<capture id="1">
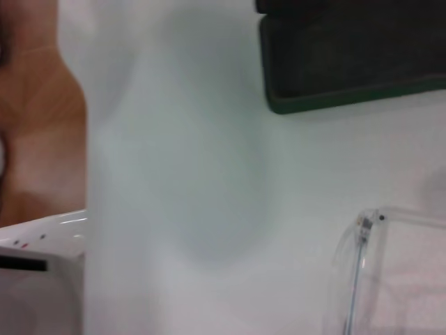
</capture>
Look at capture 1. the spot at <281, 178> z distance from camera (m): 0.26
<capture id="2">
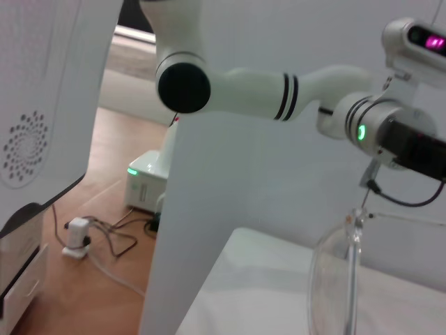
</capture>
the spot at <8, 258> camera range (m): 1.28
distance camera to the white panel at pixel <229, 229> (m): 0.88
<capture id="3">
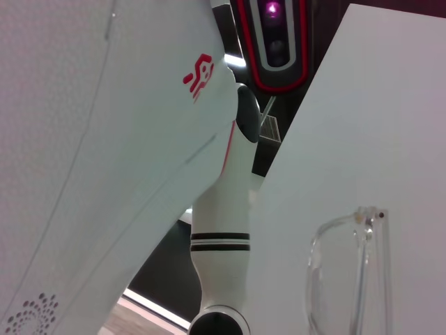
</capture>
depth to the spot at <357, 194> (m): 0.83
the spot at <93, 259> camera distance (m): 0.26
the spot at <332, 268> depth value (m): 0.79
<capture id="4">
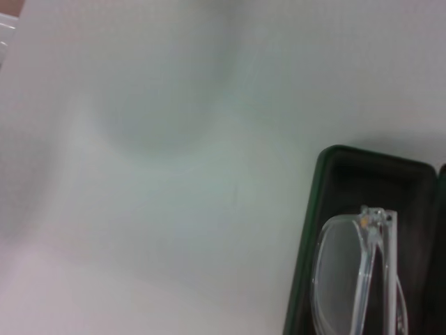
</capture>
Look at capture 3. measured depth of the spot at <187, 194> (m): 0.37
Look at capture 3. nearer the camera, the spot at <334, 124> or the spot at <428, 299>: spot at <428, 299>
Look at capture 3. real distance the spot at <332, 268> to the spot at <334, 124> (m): 0.30
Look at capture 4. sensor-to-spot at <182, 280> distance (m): 0.24
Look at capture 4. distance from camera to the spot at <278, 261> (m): 0.25
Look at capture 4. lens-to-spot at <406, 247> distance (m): 0.25
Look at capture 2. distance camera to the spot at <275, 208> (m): 0.84
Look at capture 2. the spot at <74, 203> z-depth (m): 2.19
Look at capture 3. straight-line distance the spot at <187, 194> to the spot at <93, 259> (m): 0.12
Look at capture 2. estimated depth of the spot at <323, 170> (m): 0.79
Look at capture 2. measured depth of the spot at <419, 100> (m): 0.73
